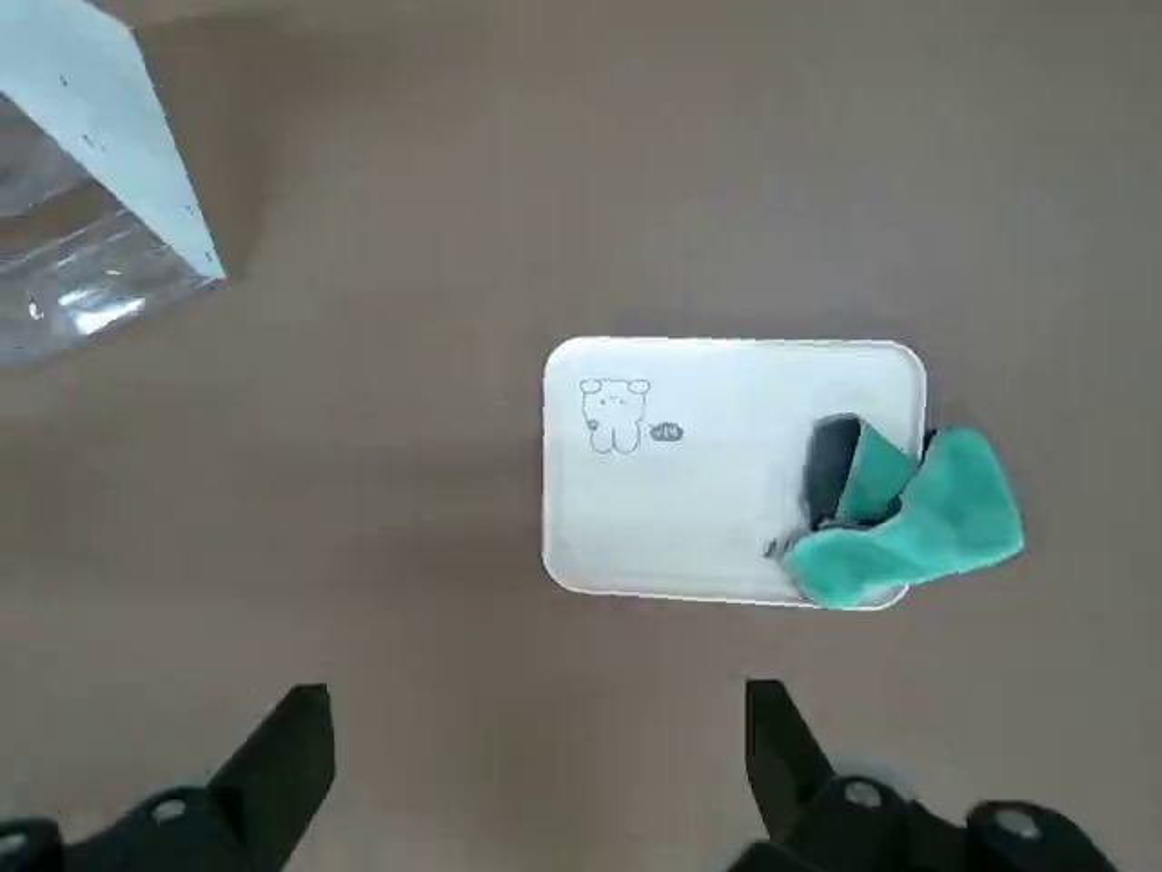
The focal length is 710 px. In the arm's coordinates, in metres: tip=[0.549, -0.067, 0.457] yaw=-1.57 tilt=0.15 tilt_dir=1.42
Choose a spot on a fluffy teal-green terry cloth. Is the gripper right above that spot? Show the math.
Fluffy teal-green terry cloth: at (897, 518)
Spot straight below the gripper: (654, 453)
Offset right in the image ≈ 0.185 m
Offset up in the image ≈ -0.041 m
Image right, in the arm's axes = (cos(yaw), sin(yaw)) = (cos(-1.57), sin(-1.57)) = (0.001, -1.000)
Image up, in the arm's axes = (-sin(yaw), cos(yaw)) = (1.000, 0.001)
Move = offset right · image right + offset up · image up = 0.185 · (0.001, -1.000) + (-0.041) · (1.000, 0.001) = (-0.041, -0.185) m
New position = tip + move = (0.549, -0.067) + (-0.041, -0.185) = (0.508, -0.252) m
Distance to move = √((-0.041)² + (-0.185)²) = 0.189 m
Lined up (within 0.02 m)? 0.189 ≥ 0.02, so no
